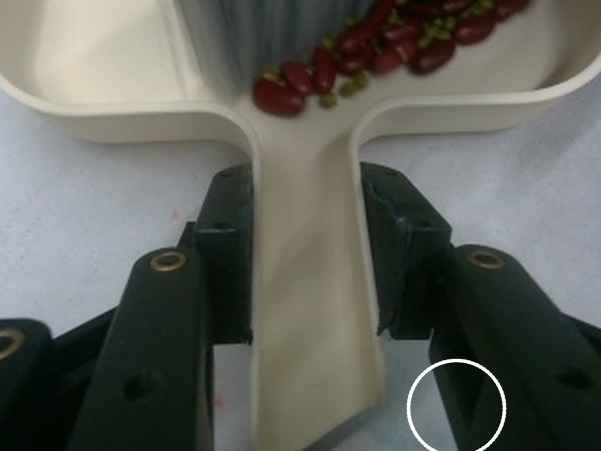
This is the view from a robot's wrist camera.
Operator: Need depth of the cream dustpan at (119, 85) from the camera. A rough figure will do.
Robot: ~120 mm.
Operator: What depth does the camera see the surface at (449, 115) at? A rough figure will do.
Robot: ~104 mm.
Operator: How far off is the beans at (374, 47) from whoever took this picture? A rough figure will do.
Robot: ~120 mm.
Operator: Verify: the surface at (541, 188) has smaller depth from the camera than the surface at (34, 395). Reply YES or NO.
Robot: NO.
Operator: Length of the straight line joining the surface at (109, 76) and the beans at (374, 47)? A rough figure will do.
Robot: ~80 mm.
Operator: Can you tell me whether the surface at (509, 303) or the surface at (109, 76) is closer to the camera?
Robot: The surface at (509, 303).
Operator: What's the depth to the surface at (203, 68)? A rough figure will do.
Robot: ~121 mm.
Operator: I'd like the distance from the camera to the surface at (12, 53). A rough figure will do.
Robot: ~110 mm.
